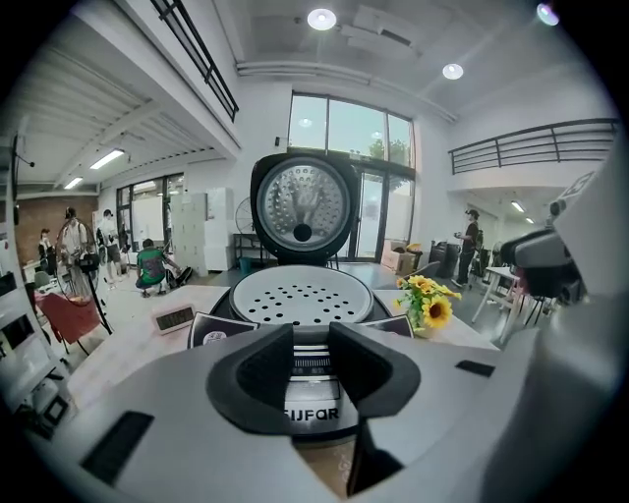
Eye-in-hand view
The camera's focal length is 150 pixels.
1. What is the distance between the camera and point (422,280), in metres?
0.415 m
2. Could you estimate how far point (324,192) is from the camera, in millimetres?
349 mm
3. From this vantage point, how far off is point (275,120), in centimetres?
267.2 cm
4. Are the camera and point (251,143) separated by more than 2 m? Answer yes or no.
Yes
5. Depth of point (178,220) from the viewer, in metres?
2.519 m
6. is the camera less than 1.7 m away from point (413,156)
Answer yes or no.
No
